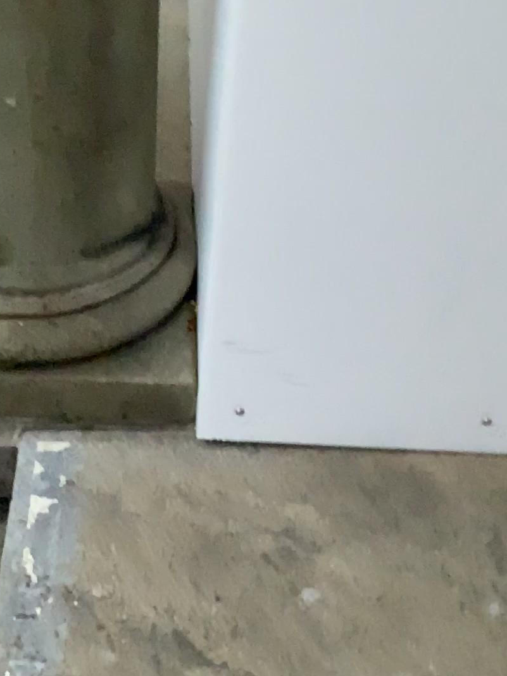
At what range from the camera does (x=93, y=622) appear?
136 centimetres

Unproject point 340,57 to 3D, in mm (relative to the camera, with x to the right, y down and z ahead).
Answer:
(101, -329, 1180)

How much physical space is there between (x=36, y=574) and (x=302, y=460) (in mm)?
454

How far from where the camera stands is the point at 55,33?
128cm

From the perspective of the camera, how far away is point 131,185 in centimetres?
156

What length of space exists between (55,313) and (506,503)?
75 centimetres

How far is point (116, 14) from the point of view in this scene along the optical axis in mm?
1336

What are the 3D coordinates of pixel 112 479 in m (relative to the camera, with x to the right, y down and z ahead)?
(-0.22, 0.22, 1.54)

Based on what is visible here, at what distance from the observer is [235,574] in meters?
1.44

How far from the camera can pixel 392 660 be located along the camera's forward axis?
136 cm

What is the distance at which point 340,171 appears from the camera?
50.7 inches

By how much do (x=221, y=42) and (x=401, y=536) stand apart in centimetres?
77

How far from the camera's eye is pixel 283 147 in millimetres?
1260

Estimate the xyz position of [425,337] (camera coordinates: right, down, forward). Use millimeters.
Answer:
(252, -1, 1501)

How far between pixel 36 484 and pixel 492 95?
33.7 inches

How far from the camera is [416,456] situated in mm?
1636
